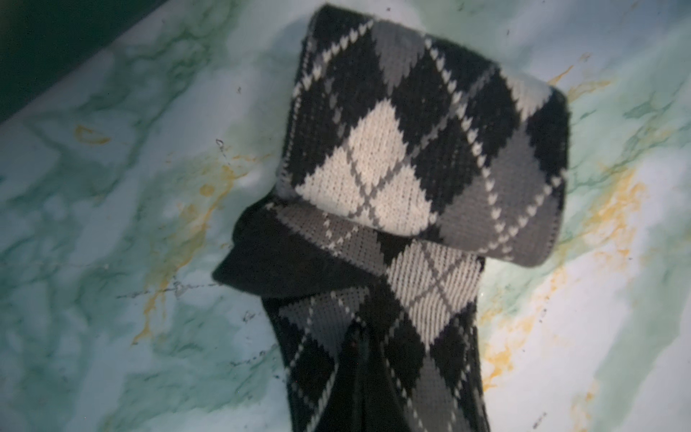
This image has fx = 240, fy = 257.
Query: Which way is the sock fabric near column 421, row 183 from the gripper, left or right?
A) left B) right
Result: B
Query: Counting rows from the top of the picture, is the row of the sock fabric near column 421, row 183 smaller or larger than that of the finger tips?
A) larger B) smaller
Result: B
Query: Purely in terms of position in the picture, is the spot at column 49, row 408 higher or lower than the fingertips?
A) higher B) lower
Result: B
